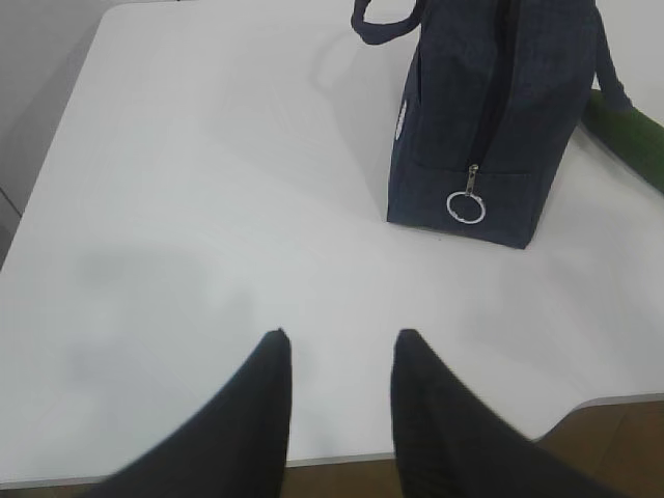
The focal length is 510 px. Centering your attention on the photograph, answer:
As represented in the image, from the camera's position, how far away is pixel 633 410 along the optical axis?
0.826 feet

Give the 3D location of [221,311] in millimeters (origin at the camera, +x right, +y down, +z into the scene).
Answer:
(-63, 45, 291)

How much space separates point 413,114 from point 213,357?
0.542 feet

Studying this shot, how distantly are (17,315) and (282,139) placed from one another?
0.675ft

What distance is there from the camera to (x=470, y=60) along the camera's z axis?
0.230m

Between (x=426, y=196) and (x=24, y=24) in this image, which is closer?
(x=426, y=196)

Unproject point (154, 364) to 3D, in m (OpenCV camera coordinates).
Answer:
(-0.094, 0.070, 0.271)

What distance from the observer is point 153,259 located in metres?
0.315

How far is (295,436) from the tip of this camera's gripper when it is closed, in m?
0.143

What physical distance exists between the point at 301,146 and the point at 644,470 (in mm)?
280

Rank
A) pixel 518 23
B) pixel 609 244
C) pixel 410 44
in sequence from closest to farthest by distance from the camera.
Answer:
pixel 518 23 < pixel 609 244 < pixel 410 44

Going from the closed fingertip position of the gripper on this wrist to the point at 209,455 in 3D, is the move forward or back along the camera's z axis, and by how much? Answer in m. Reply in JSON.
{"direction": "back", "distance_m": 0.050}

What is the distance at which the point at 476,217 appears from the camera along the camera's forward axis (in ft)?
0.970

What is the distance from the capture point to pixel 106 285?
0.303 metres

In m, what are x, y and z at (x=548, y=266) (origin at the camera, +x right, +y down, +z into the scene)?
(0.129, 0.020, 0.306)

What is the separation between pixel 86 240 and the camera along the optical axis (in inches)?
12.81

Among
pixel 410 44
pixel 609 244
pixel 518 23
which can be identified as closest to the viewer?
pixel 518 23

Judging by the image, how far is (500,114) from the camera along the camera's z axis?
0.241 meters

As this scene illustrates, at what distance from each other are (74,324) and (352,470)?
171 mm

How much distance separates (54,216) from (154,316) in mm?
112

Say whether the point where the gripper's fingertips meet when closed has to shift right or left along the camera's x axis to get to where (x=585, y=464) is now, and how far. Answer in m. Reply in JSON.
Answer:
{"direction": "right", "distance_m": 0.114}

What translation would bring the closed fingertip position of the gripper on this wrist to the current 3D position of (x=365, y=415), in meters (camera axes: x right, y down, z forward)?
(0.014, 0.055, 0.132)

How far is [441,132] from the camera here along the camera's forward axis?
0.847 feet

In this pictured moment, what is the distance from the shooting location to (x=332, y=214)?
0.336 m

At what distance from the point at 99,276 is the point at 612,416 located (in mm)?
288

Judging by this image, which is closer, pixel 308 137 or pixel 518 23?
pixel 518 23

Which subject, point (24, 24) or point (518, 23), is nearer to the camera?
point (518, 23)
